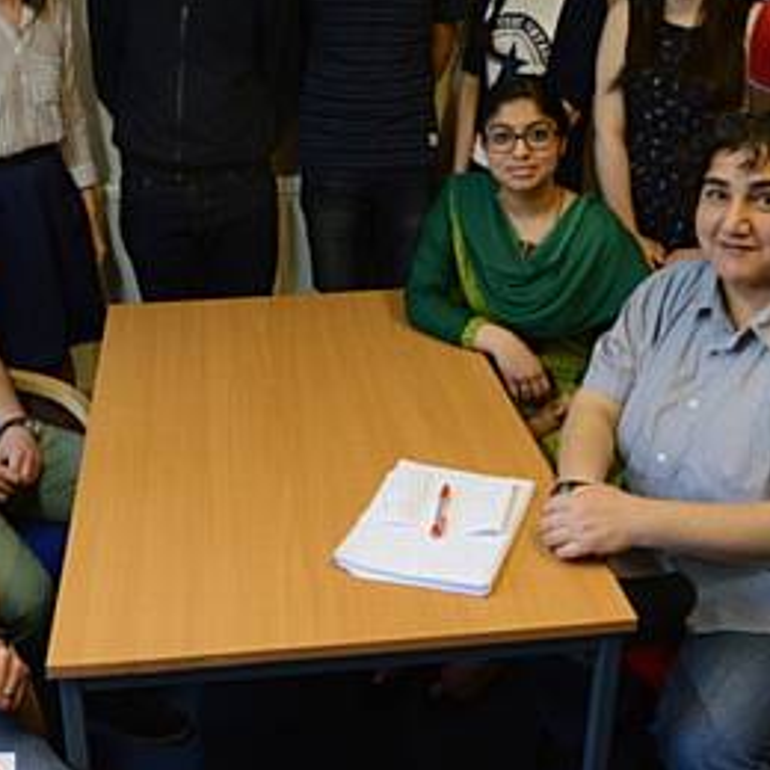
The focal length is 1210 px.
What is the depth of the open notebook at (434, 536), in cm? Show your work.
Endpoints: (333, 561), (534, 484)
True span ≈ 29.1 cm
Span in the image = √((534 - 333)² + (561 - 484)²) = 215 px
Depth = focal length × true span / span in the image = 1210 × 29.1 / 215 = 163.8 cm
